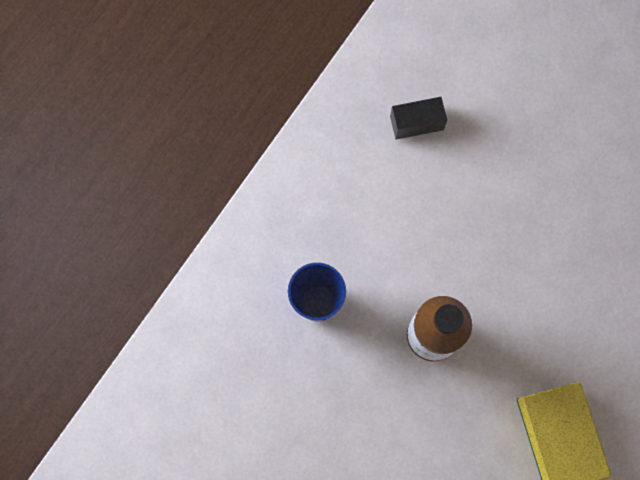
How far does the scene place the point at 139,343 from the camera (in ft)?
3.370

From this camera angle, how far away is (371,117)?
109.2cm

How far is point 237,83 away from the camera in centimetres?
180.7

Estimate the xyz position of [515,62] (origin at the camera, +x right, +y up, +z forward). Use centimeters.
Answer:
(25.9, 23.5, 110.7)

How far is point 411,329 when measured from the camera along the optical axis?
0.963 metres

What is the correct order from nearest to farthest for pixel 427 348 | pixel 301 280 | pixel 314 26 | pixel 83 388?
pixel 427 348 < pixel 301 280 < pixel 83 388 < pixel 314 26

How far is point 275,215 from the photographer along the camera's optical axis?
106.3cm

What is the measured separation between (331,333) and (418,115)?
0.294 m

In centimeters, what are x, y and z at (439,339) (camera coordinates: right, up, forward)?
(12.9, -10.7, 90.2)

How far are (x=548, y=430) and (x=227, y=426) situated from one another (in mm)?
376

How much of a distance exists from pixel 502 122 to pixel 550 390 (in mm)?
348

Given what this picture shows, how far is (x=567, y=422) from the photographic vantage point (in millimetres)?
967

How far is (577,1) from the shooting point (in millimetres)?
1126

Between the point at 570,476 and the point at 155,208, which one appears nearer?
the point at 570,476

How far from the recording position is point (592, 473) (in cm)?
95.4

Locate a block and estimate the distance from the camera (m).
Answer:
(418, 118), 1.052 m

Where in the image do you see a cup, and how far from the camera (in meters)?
[317, 291], 1.035 meters

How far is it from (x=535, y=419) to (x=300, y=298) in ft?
1.018

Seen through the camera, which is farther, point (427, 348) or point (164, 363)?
point (164, 363)
